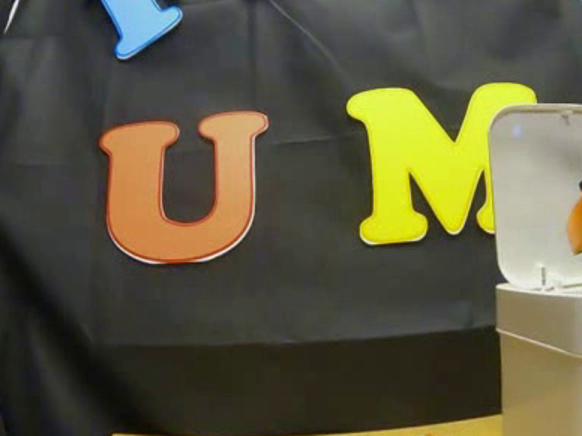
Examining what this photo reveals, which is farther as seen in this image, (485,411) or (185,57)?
(185,57)

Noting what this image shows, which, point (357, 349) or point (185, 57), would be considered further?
point (185, 57)

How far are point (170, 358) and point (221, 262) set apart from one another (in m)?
0.194

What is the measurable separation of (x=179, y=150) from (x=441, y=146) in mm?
439

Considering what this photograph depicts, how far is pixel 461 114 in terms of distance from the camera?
0.769 m

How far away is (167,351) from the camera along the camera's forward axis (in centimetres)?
71.5

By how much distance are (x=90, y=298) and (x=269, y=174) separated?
0.377 m

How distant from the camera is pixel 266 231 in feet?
2.464

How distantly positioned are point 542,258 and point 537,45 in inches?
24.34

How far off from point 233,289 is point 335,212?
212mm

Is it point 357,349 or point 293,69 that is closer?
point 357,349

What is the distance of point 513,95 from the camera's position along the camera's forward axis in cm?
77.0

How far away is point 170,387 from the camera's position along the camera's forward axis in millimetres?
709

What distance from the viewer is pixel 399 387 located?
688 mm

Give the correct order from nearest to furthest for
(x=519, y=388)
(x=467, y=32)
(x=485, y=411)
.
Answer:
1. (x=519, y=388)
2. (x=485, y=411)
3. (x=467, y=32)

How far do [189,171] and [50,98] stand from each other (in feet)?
1.107

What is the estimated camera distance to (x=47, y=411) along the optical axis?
703 mm

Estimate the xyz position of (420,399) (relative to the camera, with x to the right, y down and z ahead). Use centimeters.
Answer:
(20.5, 32.2, 68.4)

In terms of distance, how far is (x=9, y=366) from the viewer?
2.279ft

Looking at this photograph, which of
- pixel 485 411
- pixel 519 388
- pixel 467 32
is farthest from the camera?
pixel 467 32

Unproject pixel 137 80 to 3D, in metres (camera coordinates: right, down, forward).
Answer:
(-0.280, -0.290, 0.814)

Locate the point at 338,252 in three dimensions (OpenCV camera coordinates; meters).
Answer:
(0.074, 0.061, 0.740)

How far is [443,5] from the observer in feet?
2.633
